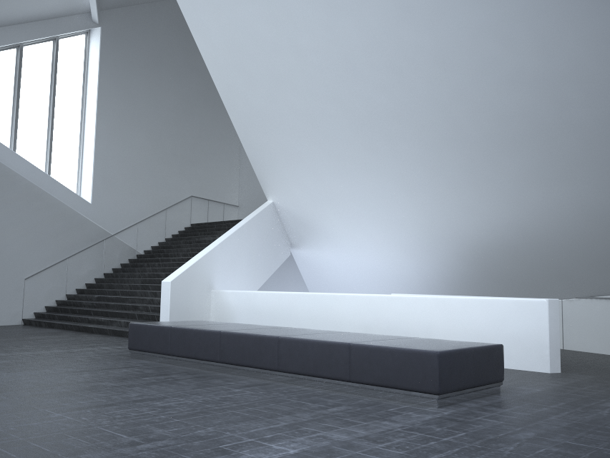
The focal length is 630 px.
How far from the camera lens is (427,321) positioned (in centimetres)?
1093

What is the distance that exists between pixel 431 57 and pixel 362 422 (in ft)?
22.8

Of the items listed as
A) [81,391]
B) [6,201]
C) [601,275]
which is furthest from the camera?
[6,201]

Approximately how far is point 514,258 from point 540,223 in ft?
5.13

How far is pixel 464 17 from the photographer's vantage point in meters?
9.64

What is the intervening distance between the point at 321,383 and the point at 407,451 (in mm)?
2863

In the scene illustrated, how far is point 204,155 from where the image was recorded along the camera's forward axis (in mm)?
25661

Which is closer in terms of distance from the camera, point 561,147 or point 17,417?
point 17,417

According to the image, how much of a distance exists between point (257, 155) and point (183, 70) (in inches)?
360

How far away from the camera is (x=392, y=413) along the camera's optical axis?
614 centimetres

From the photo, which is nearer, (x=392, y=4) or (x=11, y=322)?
(x=392, y=4)

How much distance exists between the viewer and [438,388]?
6462 mm

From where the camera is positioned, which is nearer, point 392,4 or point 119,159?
point 392,4

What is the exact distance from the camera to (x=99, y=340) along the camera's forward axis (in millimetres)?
13376

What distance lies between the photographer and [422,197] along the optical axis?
13.9m

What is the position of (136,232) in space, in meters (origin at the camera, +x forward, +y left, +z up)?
(22.02, 5.84, -0.11)

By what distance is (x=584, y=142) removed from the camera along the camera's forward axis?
10.0 metres

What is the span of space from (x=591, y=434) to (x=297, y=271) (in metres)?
19.9

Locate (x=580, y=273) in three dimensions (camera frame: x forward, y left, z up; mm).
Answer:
(12568, -5432, -866)

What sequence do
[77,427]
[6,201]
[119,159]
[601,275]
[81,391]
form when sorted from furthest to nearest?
1. [119,159]
2. [6,201]
3. [601,275]
4. [81,391]
5. [77,427]

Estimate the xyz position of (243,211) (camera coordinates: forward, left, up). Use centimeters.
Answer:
(2759, 268, 77)

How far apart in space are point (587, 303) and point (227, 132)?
17.8 m

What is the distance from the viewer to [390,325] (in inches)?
450
